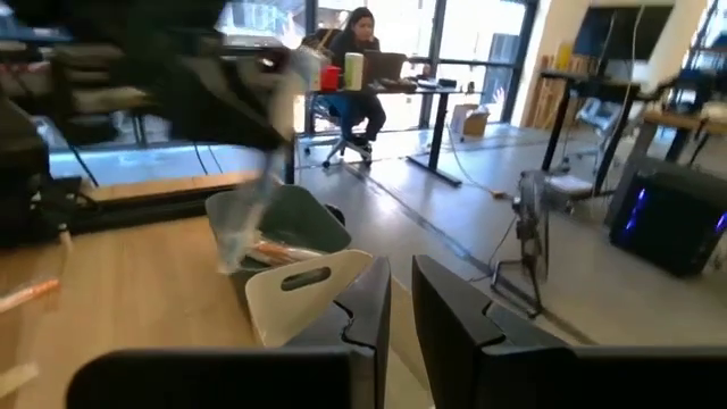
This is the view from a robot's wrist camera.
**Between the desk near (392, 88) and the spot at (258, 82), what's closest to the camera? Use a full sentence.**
For the desk near (392, 88) versus the spot at (258, 82), closer to the camera is the spot at (258, 82).

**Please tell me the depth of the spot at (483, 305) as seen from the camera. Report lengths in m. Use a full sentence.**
Seen from the camera, the spot at (483, 305) lies at a depth of 0.07 m.

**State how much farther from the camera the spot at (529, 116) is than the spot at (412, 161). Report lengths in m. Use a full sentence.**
From the camera, the spot at (529, 116) is more distant than the spot at (412, 161) by 1.51 m.

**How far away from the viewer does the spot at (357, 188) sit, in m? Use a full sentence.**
Measured from the camera, the spot at (357, 188) is 2.93 m away.

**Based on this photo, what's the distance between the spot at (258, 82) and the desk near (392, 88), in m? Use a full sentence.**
The spot at (258, 82) and the desk near (392, 88) sit about 2.37 m from each other.

